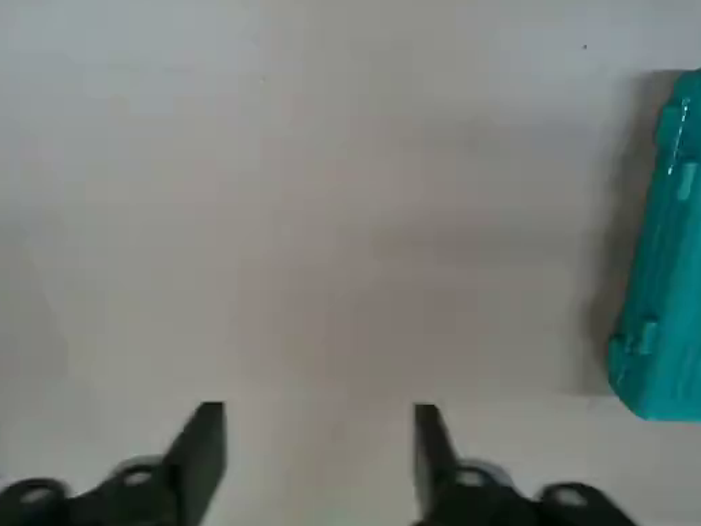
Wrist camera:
Input: Distance of pixel (501, 37) from the lens? Tell me briefly.
Output: 474 millimeters or so.
Input: Compare pixel (76, 111) with pixel (362, 344): which one is closer to the camera? Answer in a sentence.
Output: It looks like pixel (76, 111) is nearer.
Input: In this picture, how far from the camera is pixel (441, 165)? Answer in a sentence.
Output: Pixel (441, 165) sits about 511 millimeters away.
